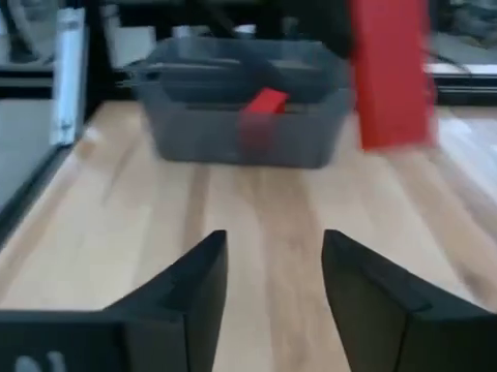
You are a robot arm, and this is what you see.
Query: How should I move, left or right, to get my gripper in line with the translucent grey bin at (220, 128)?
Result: Left.
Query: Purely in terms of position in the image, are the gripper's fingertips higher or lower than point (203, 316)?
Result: Higher.
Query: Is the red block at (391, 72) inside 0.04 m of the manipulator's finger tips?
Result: No.
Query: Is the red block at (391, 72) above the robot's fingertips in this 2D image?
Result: Yes.
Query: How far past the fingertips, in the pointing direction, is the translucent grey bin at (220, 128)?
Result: About 202 mm.
